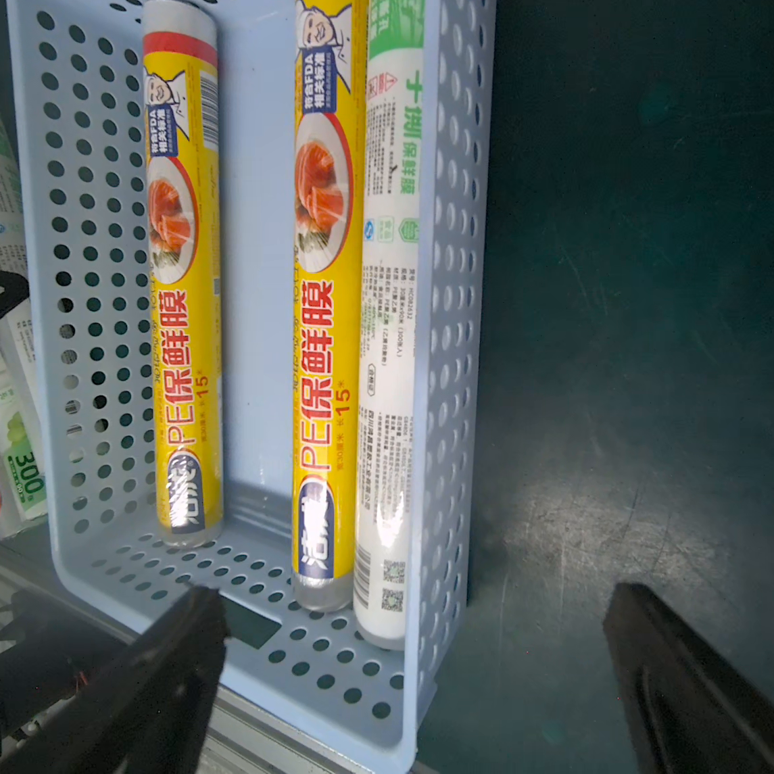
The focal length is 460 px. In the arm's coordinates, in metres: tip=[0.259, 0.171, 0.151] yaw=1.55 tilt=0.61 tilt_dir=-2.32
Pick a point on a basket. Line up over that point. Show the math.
Basket: at (350, 691)
Spot straight below the gripper: (548, 454)
Gap right in the picture ≈ -0.072 m
Gap up in the picture ≈ -0.095 m
Picture right, in the arm's axes = (cos(yaw), sin(yaw)) = (cos(1.55), sin(1.55)) = (0.021, 1.000)
Picture up, in the arm's axes = (-sin(yaw), cos(yaw)) = (-1.000, 0.021)
Move = gap right * picture right + gap up * picture up = -0.072 * (0.021, 1.000) + (-0.095) * (-1.000, 0.021) = (0.093, -0.074) m
Target = tip + move = (0.259, 0.171) + (0.093, -0.074) = (0.352, 0.097) m
Length of the move = sqrt(0.093^2 + (-0.074)^2) = 0.119 m
Lined up already (within 0.02 m)? 0.119 >= 0.02, so no
